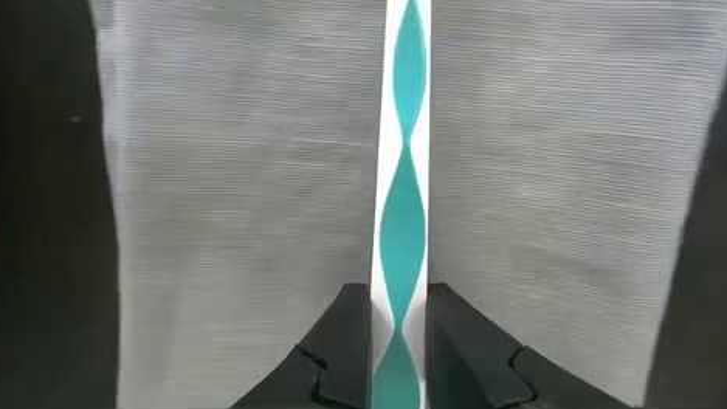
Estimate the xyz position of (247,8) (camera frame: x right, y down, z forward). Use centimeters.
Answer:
(-2.3, -3.9, 10.2)

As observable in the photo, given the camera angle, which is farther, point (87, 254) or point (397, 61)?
point (87, 254)

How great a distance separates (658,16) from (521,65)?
0.028 meters

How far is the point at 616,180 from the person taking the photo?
0.354 ft

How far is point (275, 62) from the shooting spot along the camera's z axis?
10.4cm

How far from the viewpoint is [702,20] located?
0.332 feet

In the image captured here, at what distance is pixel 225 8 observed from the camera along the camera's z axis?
4.02 inches

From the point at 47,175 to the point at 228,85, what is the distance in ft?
0.182

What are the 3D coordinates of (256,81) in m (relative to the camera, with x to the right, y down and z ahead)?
(-0.022, -0.025, 0.105)

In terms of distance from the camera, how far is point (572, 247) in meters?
0.111

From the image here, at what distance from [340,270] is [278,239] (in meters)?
0.015

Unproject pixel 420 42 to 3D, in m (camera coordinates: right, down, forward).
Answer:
(0.011, -0.032, 0.103)

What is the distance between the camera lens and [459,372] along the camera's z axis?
0.250ft

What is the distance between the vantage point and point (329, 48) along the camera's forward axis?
103 mm

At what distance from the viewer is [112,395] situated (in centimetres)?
13.0

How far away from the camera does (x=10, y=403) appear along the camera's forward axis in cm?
13.6

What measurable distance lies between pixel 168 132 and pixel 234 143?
16mm

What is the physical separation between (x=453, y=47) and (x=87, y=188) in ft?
0.299

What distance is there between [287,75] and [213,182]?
0.092 ft
